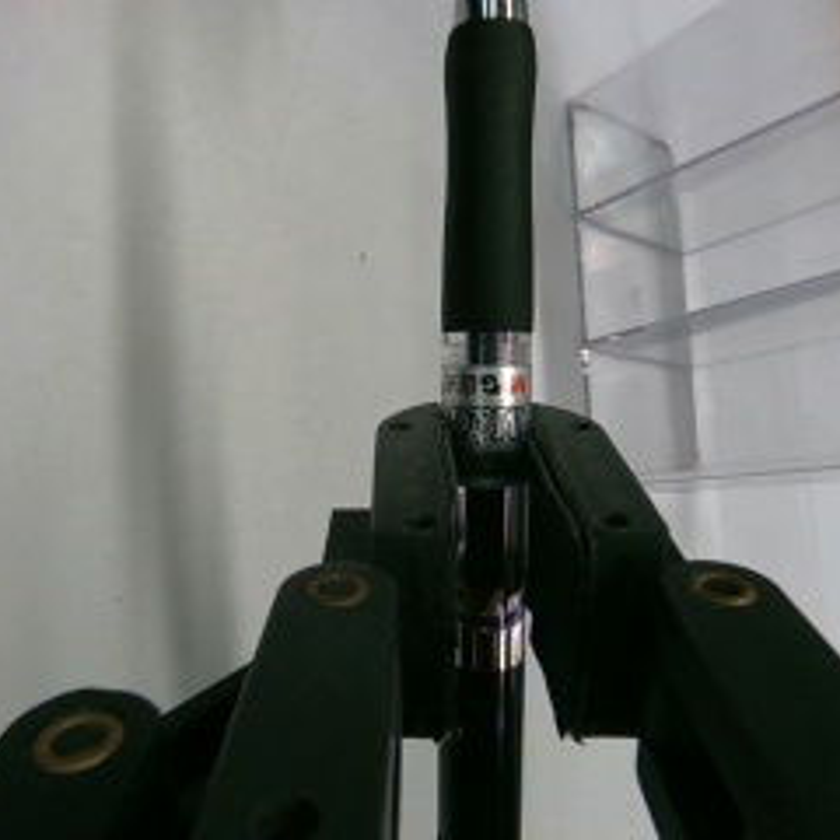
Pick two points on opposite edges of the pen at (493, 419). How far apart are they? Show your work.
Real size ≈ 1.1 cm
Edges: (444, 419), (531, 420)
Size in pixels = sqrt((531 - 444)^2 + (420 - 419)^2) = 87 px
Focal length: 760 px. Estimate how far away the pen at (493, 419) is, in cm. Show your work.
Depth = focal length * real size / size in pixels = 760 * 1.1 / 87 = 9.6 cm
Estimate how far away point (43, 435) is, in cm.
13.7
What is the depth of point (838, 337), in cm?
16.8
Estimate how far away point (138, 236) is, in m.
0.153
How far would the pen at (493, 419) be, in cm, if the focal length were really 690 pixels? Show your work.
Depth = focal length * real size / size in pixels = 690 * 1.1 / 87 = 8.7 cm
